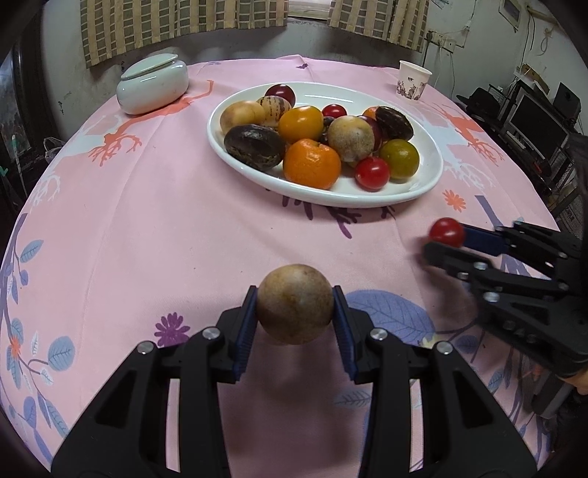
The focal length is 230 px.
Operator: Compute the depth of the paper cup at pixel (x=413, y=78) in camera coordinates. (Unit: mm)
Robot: Somewhere near 324 mm.
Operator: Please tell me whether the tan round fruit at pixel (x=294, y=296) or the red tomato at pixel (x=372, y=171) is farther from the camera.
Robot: The red tomato.
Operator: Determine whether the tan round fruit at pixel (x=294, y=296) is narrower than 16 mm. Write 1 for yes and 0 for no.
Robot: 0
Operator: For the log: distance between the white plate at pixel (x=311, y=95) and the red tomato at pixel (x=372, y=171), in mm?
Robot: Somewhere around 192 mm.
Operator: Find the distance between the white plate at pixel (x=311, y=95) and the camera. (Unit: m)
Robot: The white plate at pixel (x=311, y=95) sits about 0.285 m away.
